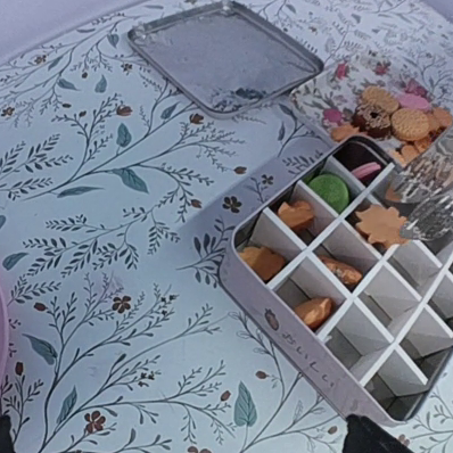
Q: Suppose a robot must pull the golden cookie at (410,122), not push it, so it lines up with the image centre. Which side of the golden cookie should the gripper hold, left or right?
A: left
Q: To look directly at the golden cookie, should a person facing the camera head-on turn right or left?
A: left
